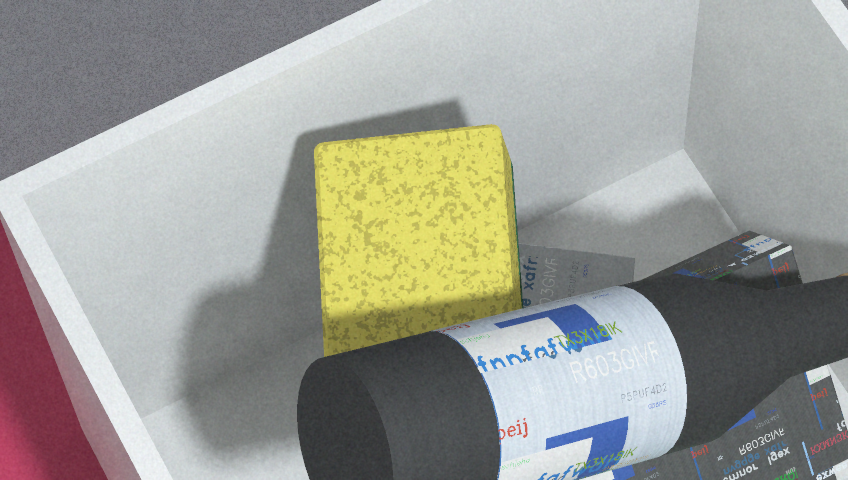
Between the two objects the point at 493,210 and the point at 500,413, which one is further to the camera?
the point at 493,210

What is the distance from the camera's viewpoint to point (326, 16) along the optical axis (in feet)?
7.136

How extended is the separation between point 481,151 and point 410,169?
2.6 cm

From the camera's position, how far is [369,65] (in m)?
0.968

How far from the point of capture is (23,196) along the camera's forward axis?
36.30 inches

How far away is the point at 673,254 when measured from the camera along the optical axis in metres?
1.144

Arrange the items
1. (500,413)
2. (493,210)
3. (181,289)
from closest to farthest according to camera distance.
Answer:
(500,413) < (493,210) < (181,289)

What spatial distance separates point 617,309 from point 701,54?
0.778 feet

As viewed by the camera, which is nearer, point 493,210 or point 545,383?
point 545,383

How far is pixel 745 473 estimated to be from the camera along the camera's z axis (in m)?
0.985

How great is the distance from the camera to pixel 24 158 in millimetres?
2124

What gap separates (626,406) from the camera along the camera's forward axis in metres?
0.862

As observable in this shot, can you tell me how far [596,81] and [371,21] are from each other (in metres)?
0.152

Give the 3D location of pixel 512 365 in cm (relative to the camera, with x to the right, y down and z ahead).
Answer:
(2.8, 4.0, 84.5)

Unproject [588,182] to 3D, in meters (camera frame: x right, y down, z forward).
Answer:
(0.072, -0.025, 1.147)

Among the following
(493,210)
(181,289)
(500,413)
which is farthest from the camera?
(181,289)

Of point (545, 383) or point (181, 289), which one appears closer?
point (545, 383)

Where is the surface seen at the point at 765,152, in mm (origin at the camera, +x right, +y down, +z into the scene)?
(139, -35, 1068)

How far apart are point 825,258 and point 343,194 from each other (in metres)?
0.225

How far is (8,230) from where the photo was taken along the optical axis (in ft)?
3.047

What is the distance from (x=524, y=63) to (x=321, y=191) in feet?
0.405

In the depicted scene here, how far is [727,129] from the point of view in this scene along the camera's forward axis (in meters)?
1.099

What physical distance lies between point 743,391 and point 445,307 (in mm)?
110
